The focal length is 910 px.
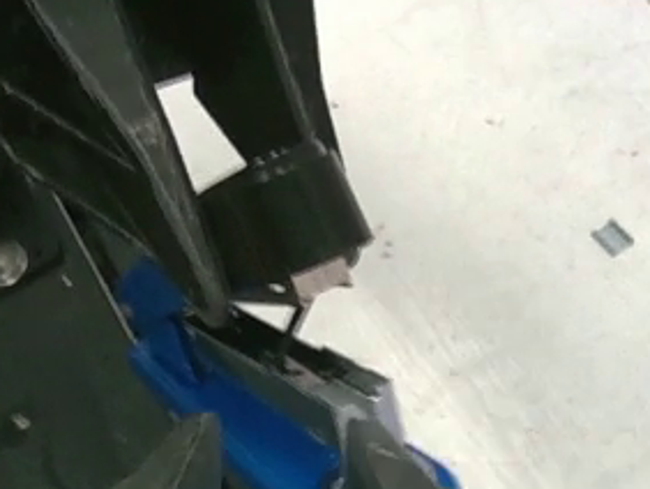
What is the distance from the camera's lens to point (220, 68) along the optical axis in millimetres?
227

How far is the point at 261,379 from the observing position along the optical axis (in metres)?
0.226

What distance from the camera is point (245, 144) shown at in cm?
23.2

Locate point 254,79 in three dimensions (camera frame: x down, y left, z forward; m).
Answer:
(-0.038, 0.017, 0.214)

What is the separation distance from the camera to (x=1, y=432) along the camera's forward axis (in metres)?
0.501

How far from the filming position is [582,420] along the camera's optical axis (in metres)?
0.457

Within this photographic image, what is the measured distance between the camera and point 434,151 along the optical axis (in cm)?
55.3

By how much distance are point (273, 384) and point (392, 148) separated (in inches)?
13.87

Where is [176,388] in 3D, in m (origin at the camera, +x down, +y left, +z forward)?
(0.043, 0.044, 0.267)

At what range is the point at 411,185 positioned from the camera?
1.783ft

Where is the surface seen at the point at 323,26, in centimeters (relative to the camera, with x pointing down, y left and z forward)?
(-14.3, 0.1, 61.6)

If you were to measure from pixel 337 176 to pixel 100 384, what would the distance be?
0.358 meters

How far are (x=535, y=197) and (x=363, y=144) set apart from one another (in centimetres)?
11.0

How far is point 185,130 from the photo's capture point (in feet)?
1.930

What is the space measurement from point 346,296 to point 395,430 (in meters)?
0.302

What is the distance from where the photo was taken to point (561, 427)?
457 mm

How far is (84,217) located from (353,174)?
0.565 ft
